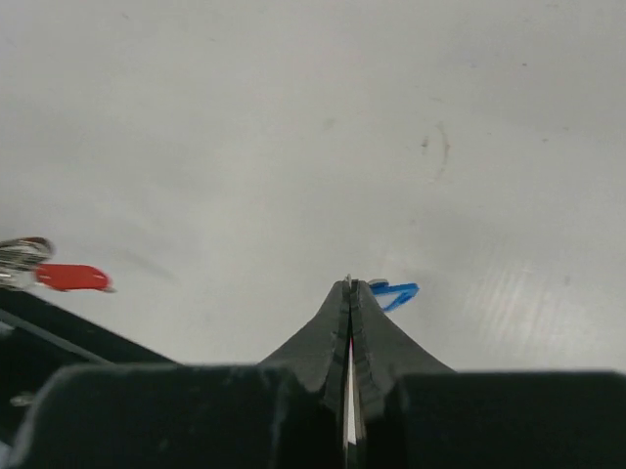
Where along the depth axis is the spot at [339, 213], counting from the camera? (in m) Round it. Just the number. 0.33
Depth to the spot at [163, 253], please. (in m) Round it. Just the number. 0.38
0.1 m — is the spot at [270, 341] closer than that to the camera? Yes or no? No.
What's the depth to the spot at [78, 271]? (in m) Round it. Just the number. 0.40
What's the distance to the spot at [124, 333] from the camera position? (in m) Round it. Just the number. 0.38
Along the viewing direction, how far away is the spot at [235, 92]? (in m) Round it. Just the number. 0.37
